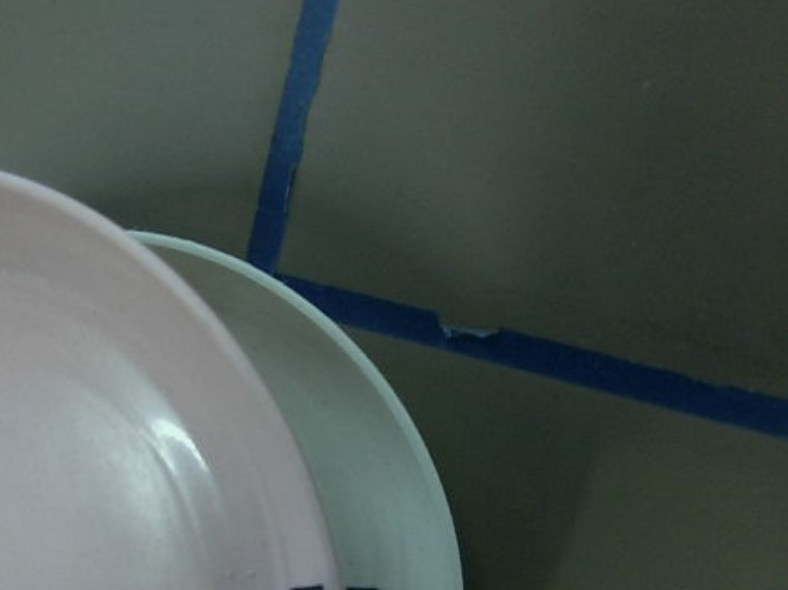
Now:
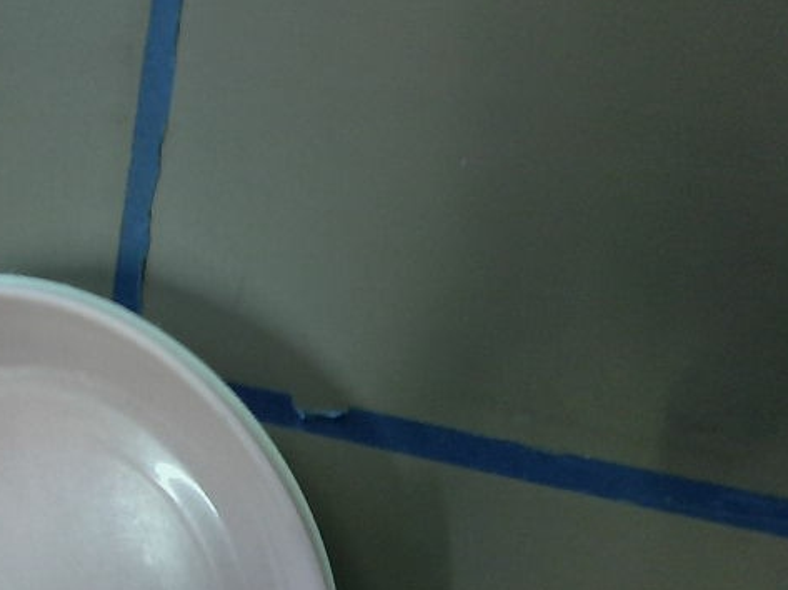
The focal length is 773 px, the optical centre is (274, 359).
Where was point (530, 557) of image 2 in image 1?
[680, 490]
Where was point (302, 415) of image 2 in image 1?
[448, 334]
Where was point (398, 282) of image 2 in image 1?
[563, 202]
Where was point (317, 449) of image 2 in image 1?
[461, 370]
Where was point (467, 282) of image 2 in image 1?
[636, 204]
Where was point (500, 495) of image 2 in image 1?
[653, 426]
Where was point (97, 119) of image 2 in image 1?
[256, 25]
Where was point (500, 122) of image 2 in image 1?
[686, 38]
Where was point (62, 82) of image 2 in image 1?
out of view
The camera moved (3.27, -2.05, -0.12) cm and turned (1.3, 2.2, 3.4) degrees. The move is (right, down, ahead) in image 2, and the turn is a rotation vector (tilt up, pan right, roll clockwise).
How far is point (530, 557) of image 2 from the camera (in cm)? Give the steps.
Same point in image 1: (680, 490)
Lens distortion: small
With the camera's turn undone = (680, 490) rotated by (-1.3, -2.2, -3.4) degrees = (652, 482)
Shift in x = 652 - 530 = 122 px
Pixels from centre = 652 - 274 = 378 px
Depth = (focal length * move right - pixels from centre * move ahead) / shift = (773 * 3.27 - 378 * (-0.12)) / 122 = (2527.71 - (-45.36)) / 122 = 2573.07 / 122 = 21.1 cm
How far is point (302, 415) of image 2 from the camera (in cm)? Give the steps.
Same point in image 1: (448, 334)
Lens distortion: small
With the camera's turn undone = (448, 334) rotated by (-1.3, -2.2, -3.4) degrees = (416, 342)
Shift in x = 416 - 302 = 114 px
Pixels from centre = 416 - 274 = 142 px
Depth = (focal length * move right - pixels from centre * move ahead) / shift = (773 * 3.27 - 142 * (-0.12)) / 114 = (2527.71 - (-17.04)) / 114 = 2544.75 / 114 = 22.3 cm
